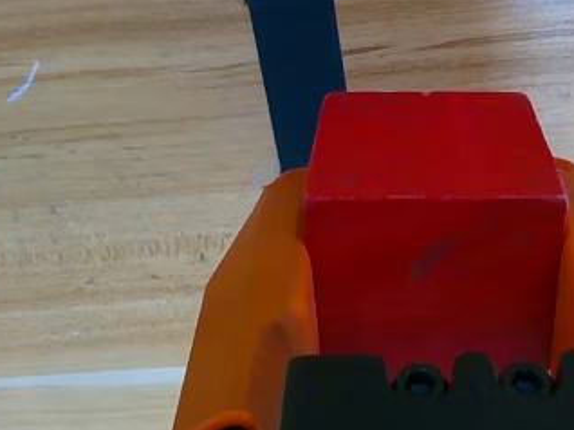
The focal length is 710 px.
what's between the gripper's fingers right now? a red block
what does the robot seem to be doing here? it looks like it's picking up or placing a block on a wooden surface.
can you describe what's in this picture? it's a close-up from a gripper camera looking down at a light wood surface. a red block sits between orange gripper fingers, with a dark strip running up behind it. there's also a thin white line across the wood at the lower left and a black part with two round holes at the bottom edge.
Which sits in front relative to the camera, pixel (x=130, y=333) or the red cube at (x=432, y=215)? the red cube at (x=432, y=215)
